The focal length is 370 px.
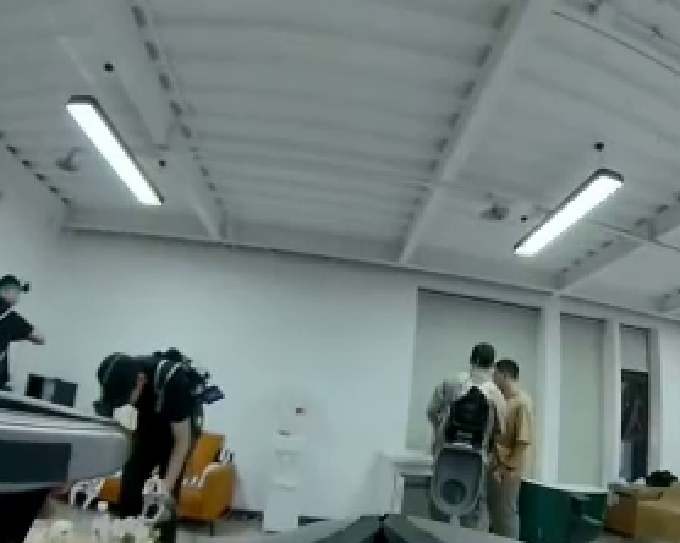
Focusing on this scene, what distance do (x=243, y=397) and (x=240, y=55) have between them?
2.709 m

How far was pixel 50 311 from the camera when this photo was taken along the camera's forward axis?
3.463 m

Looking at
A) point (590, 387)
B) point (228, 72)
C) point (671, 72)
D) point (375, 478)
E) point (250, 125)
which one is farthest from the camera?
point (590, 387)

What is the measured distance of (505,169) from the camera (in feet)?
7.983

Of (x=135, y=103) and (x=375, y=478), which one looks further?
(x=375, y=478)

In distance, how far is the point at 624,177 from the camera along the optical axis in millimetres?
2152

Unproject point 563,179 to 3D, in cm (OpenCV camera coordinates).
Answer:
(155.0, -69.9, 236.3)

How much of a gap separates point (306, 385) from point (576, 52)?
3167 mm

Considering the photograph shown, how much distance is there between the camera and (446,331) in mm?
3707

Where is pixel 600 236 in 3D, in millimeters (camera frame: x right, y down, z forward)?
(2300, -396, 2885)

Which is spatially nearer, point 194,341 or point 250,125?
point 250,125

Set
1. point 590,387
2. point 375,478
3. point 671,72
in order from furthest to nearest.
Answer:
point 590,387 > point 375,478 > point 671,72

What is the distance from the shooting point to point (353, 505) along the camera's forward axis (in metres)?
2.936

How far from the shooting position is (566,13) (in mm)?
1344

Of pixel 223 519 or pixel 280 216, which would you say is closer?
pixel 223 519

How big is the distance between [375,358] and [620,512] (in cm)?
292.8

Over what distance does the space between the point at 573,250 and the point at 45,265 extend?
537.4 cm

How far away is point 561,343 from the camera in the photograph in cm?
372.6

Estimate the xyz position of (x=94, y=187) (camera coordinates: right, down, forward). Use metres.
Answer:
(-2.413, -0.891, 3.416)

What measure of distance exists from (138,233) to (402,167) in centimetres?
286.4

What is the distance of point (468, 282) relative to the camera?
387.1 centimetres

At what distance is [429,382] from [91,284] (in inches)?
143.22

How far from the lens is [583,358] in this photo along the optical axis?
12.068ft
